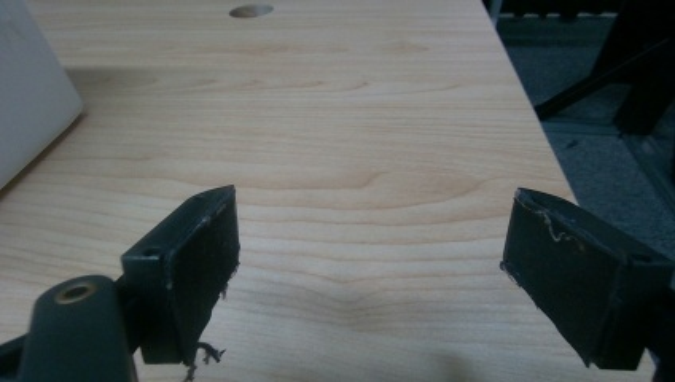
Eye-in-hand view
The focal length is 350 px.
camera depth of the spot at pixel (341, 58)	28.4 cm.
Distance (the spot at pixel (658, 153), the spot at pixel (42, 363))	143.8 cm.
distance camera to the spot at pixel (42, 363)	4.5 cm.
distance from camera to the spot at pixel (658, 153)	105.0 cm.
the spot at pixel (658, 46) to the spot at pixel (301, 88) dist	124.2 cm.
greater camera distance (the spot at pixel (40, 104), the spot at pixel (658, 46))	The spot at pixel (658, 46).
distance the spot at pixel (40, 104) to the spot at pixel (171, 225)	19.5 cm.
